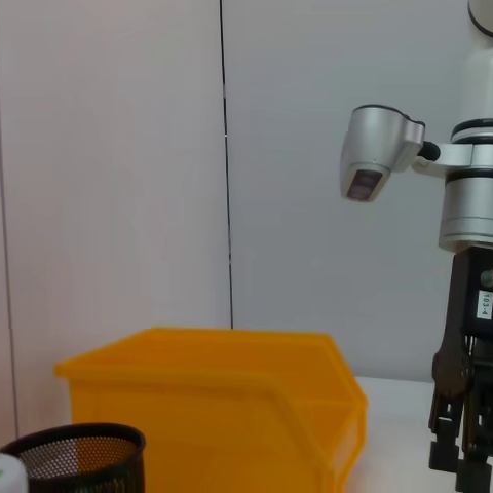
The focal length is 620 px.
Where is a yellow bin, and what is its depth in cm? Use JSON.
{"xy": [240, 411], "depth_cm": 44.3}
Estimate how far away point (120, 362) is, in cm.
55.0
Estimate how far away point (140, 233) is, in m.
0.73
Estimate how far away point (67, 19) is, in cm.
63.1
